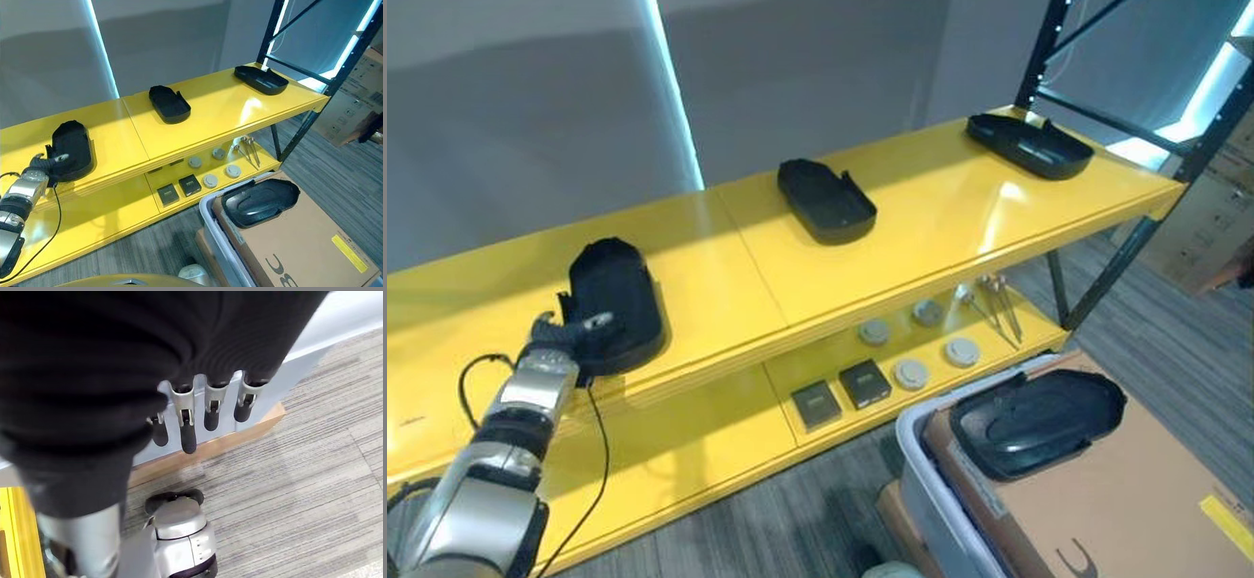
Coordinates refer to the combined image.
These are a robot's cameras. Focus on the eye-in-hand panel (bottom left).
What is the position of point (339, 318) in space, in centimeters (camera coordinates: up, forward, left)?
(9.9, 14.9, -12.6)

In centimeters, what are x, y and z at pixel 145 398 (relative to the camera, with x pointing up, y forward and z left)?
(1.6, 6.5, 1.3)

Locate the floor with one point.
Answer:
[312, 470]

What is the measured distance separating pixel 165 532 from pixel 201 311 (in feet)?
0.908

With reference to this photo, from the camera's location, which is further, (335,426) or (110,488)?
(335,426)

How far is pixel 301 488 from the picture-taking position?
0.564 m

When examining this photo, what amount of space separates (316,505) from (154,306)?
2.229 feet

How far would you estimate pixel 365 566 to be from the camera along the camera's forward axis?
20.01 inches

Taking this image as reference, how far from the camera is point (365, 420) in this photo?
0.576 metres

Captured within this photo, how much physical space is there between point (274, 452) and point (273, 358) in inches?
22.16

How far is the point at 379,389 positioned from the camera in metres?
0.588

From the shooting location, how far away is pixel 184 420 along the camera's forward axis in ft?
0.524

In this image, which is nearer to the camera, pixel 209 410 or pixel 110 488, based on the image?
pixel 110 488

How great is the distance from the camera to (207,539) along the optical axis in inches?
11.42

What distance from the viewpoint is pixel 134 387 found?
60 millimetres

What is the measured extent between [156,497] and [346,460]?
0.576m

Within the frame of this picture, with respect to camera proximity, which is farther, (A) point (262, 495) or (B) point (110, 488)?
(A) point (262, 495)

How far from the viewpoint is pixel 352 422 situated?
1.901ft
